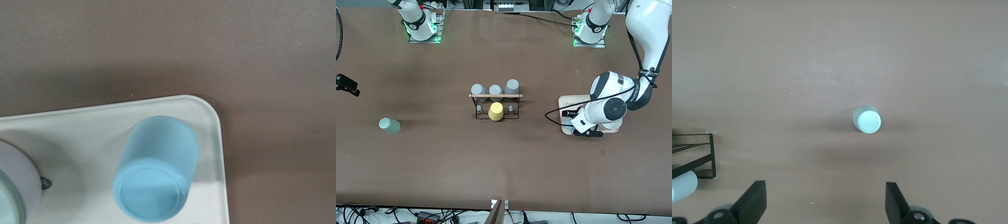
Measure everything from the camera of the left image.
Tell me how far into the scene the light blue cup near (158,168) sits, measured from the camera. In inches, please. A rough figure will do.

Around 7 inches.

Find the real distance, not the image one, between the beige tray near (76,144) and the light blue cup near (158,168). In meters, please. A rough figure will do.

Around 0.12 meters.

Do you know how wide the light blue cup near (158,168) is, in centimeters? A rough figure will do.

Around 6 centimeters.

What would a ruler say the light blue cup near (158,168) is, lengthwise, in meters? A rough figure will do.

Around 0.10 meters.

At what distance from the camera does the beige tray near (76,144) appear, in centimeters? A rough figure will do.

Around 25 centimeters.

